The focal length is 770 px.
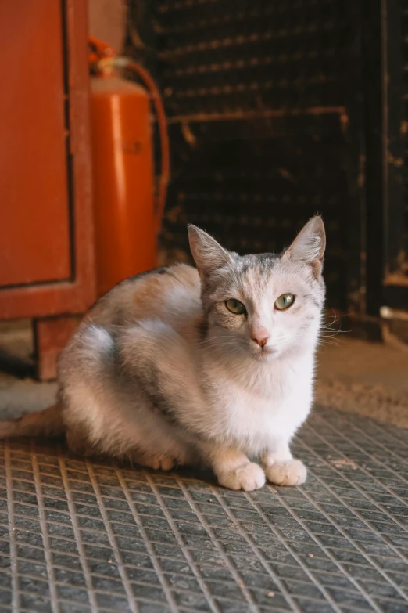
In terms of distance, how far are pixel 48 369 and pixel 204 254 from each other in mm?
1101

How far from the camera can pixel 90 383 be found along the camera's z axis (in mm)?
1735

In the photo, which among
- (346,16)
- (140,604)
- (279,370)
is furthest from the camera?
(346,16)

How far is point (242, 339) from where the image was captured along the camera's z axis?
1.51 meters

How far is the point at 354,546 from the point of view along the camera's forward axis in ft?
4.56

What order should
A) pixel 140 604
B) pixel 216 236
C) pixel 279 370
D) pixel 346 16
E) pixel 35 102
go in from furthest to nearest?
pixel 216 236 → pixel 346 16 → pixel 35 102 → pixel 279 370 → pixel 140 604

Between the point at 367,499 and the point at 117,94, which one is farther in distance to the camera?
the point at 117,94

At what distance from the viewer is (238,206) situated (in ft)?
11.2

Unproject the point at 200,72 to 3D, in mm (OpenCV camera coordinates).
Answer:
(-16, -1046, 3436)

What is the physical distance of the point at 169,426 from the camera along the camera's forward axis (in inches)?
66.5

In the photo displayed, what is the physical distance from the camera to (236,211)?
3.42 meters

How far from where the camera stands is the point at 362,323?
10.0 feet

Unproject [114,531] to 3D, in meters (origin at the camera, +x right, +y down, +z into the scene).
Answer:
(-0.17, 0.42, 1.45)

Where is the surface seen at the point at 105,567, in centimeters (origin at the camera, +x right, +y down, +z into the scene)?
(-17, 44, 129)

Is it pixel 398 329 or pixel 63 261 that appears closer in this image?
pixel 63 261

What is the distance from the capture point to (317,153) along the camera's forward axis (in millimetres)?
3115

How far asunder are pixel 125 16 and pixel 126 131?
2.78ft

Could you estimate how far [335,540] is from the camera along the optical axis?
141cm

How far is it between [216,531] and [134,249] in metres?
1.86

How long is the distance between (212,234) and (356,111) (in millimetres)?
880

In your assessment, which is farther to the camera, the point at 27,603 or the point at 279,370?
the point at 279,370

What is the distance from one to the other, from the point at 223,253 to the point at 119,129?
64.1 inches

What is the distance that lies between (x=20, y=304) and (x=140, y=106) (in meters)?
1.14
